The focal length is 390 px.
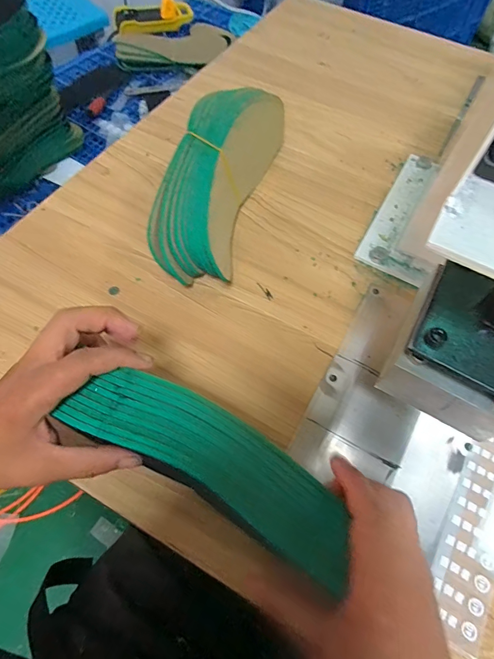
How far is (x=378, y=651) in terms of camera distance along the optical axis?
0.202 m

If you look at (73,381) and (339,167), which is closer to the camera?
(73,381)

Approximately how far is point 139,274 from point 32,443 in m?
0.216

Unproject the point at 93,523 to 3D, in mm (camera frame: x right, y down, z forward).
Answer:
(-397, 501, 1001)

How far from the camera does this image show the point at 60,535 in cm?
99.0

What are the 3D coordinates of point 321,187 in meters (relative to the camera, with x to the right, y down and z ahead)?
(0.095, -0.180, 0.491)

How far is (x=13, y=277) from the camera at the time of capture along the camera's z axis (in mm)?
405

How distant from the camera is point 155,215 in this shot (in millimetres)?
369

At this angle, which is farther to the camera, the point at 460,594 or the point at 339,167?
the point at 339,167

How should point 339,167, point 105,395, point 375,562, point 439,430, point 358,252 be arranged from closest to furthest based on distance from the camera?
1. point 375,562
2. point 105,395
3. point 439,430
4. point 358,252
5. point 339,167

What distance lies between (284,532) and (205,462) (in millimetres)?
63

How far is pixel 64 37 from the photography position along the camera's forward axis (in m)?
1.129

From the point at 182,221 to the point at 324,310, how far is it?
0.167m

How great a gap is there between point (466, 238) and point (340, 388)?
20.4cm

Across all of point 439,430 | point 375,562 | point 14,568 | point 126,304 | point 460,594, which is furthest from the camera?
point 14,568

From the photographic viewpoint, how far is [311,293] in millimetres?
406

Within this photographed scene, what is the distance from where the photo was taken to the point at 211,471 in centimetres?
24.5

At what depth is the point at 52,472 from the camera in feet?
0.794

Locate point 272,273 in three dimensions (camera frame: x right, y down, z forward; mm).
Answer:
(28, -60, 413)

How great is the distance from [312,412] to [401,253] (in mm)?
213

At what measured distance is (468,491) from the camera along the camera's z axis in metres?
0.315

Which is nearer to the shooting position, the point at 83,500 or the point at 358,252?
the point at 358,252

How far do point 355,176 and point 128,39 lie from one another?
3.003ft
